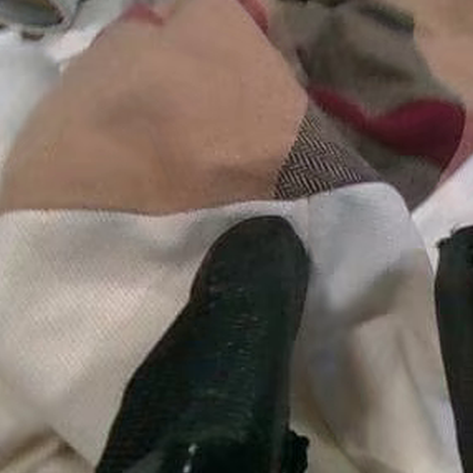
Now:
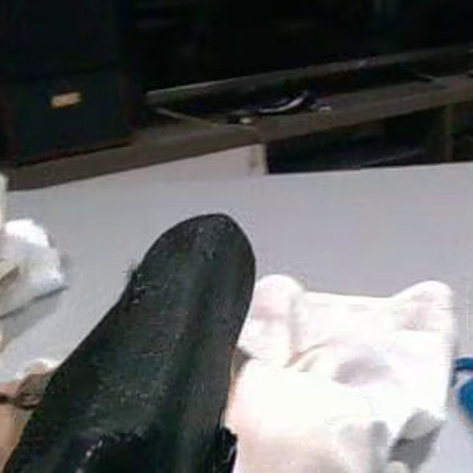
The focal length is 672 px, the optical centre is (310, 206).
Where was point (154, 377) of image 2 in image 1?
on the gripper
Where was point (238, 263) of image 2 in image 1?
on the gripper
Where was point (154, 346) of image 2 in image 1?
on the gripper
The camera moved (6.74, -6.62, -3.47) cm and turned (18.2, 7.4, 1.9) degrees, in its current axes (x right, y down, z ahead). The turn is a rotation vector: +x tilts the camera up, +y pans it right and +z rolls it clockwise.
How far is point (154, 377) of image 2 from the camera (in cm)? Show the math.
Same point in image 1: it moves with the camera, so can't triangulate
Estimated depth ≈ 6.3 cm
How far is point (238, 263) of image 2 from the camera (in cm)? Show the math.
Same point in image 1: it moves with the camera, so can't triangulate
Estimated depth ≈ 9.7 cm
